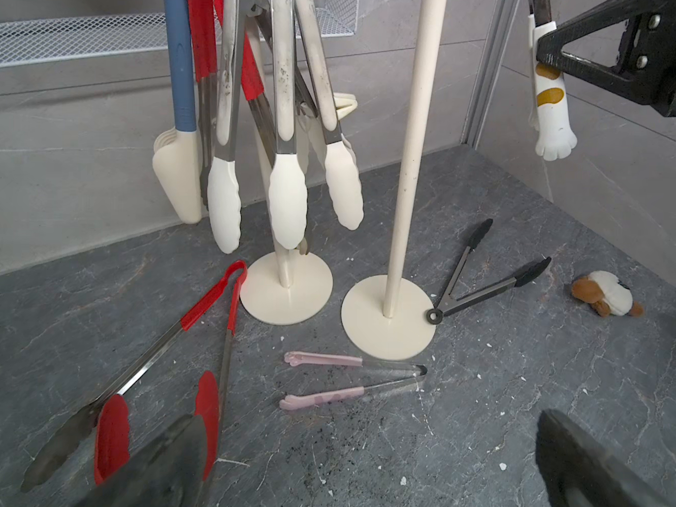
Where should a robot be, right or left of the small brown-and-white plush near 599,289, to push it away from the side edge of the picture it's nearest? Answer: Right
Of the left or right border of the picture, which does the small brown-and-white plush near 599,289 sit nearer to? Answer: Right
